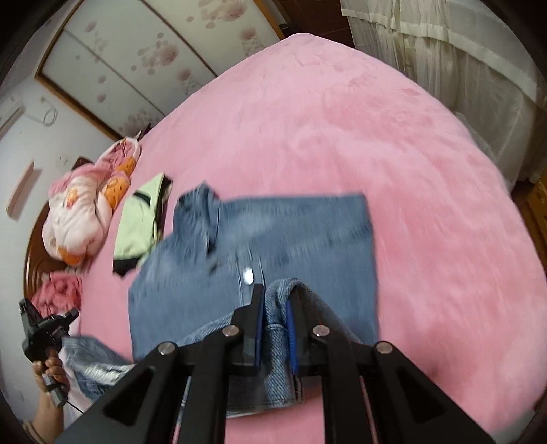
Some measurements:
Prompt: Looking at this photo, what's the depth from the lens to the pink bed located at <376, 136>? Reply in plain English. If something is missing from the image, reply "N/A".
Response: The camera is separated from the pink bed located at <376, 136> by 0.296 m.

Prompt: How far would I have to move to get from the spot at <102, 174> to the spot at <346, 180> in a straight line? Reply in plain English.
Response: Straight-line distance, the spot at <102, 174> to the spot at <346, 180>: 1.260 m.

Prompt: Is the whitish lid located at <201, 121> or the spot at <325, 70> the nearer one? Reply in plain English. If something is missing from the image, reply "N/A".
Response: N/A

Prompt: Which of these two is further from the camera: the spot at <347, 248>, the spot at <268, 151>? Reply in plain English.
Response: Out of the spot at <347, 248> and the spot at <268, 151>, the one further from the camera is the spot at <268, 151>.

